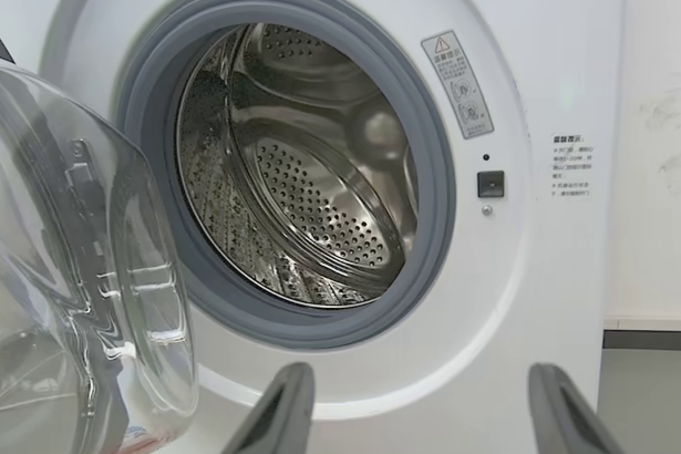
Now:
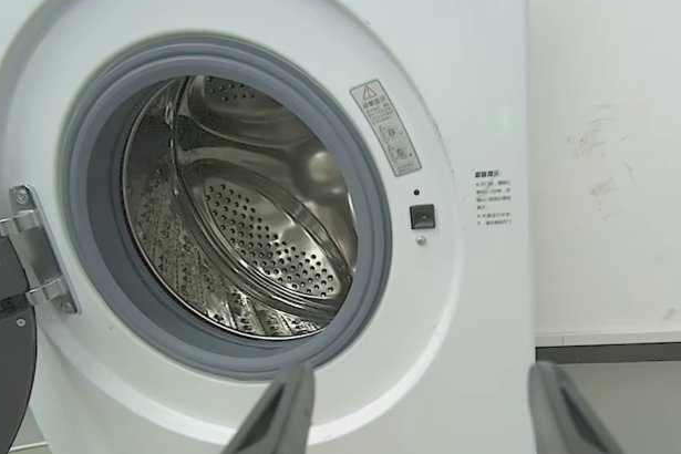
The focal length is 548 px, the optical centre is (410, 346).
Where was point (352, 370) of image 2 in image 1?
[404, 343]
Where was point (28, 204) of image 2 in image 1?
[83, 156]
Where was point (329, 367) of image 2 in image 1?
[381, 339]
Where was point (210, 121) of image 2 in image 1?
[265, 78]
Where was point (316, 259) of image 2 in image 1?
[366, 227]
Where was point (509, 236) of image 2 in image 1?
[586, 208]
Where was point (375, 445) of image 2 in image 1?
[423, 423]
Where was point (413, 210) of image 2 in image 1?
[481, 177]
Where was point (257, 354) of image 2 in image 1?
[304, 322]
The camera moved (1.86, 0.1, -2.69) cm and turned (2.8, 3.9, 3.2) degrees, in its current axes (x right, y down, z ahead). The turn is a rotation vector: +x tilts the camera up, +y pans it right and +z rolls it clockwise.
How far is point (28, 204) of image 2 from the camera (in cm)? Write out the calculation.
In image 1: (83, 156)
Lens distortion: small
Without the rotation = (83, 156) rotated by (-2.8, -3.9, -3.2) degrees = (26, 198)
Shift in y = 198 - 204 = -6 px, too small to triangulate
Depth ≈ 56.1 cm
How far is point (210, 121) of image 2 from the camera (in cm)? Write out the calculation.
In image 1: (265, 78)
Lens distortion: small
Without the rotation = (265, 78) rotated by (-2.8, -3.9, -3.2) degrees = (214, 115)
Shift in y = 115 - 121 = -6 px, too small to triangulate
Depth ≈ 87.4 cm
